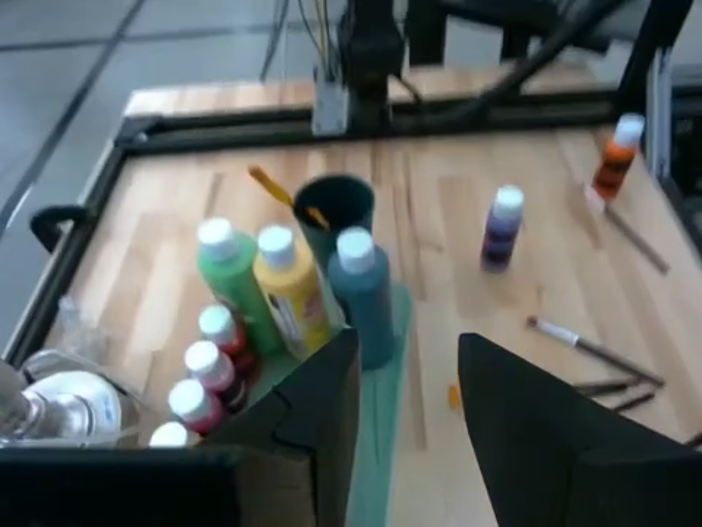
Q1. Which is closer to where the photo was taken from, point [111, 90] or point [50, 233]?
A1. Point [50, 233]

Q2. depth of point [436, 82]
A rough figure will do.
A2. About 0.76 meters

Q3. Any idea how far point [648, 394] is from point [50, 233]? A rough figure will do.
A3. About 0.71 meters

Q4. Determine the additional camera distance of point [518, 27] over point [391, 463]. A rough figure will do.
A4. About 0.35 meters

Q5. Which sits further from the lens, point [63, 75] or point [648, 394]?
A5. Point [63, 75]

